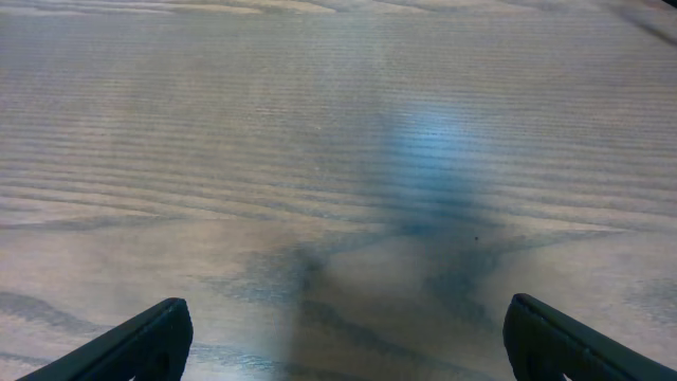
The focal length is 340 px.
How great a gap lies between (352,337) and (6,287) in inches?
7.75

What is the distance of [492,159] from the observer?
8.34 inches

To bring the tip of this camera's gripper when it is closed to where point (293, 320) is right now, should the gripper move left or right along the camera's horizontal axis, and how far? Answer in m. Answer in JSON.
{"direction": "left", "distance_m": 0.024}

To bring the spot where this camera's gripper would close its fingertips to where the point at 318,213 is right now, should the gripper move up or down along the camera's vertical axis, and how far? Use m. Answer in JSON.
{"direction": "up", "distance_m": 0.021}

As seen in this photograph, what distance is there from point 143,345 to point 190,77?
223mm

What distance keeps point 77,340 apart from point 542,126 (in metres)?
0.297

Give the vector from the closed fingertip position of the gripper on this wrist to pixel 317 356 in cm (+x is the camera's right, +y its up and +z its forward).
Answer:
(-1.1, -4.8, 7.5)

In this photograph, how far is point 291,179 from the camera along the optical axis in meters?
0.212

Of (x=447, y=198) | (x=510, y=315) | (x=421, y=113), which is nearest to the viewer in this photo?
(x=510, y=315)

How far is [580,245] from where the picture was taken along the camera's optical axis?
0.187 meters

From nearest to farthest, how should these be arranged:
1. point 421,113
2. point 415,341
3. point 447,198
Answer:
point 415,341, point 447,198, point 421,113

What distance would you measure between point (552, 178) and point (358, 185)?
0.117 meters

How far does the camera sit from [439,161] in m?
0.213

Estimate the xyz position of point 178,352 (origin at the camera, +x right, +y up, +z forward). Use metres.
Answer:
(-0.043, -0.043, 0.091)

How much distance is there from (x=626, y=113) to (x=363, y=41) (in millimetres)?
184

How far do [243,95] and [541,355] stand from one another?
0.229m

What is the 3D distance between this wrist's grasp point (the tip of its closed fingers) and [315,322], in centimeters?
8.9

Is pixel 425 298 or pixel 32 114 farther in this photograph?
pixel 32 114

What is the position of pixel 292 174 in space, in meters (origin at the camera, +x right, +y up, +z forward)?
(-0.030, 0.011, 0.214)

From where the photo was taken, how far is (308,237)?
0.196 m

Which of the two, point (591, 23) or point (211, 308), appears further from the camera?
point (591, 23)

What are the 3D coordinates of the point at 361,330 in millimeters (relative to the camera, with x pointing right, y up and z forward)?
(10, -71, 174)

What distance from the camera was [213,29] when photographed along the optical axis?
274mm

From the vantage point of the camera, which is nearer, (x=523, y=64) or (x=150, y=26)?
(x=523, y=64)

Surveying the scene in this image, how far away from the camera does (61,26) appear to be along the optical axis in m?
0.284

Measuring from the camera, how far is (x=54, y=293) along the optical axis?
0.190 meters

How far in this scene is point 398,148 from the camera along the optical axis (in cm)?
21.8
